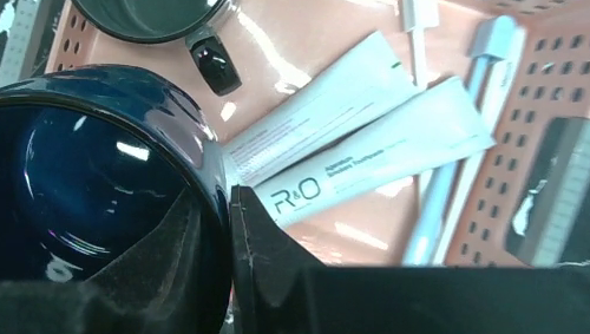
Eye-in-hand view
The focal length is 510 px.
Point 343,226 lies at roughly 0.35 metres from the camera.
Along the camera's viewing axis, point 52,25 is 0.26 metres out.
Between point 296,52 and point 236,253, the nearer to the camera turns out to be point 236,253.
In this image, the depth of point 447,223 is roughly 0.35 metres.
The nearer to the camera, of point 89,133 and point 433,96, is point 89,133.
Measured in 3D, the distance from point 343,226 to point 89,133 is 0.21 metres.
